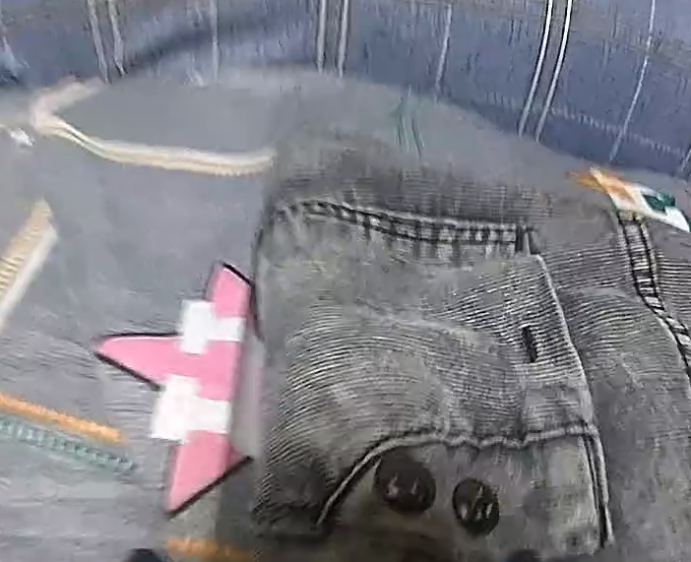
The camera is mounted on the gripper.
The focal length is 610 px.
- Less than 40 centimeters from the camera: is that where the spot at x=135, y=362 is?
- yes
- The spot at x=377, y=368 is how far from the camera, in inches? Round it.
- 6 inches
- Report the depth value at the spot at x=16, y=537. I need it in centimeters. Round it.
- 15 centimeters
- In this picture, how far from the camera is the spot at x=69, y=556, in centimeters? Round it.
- 15 centimeters
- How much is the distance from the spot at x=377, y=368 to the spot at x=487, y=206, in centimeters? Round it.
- 8 centimeters
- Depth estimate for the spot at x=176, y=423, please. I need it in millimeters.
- 178 millimeters
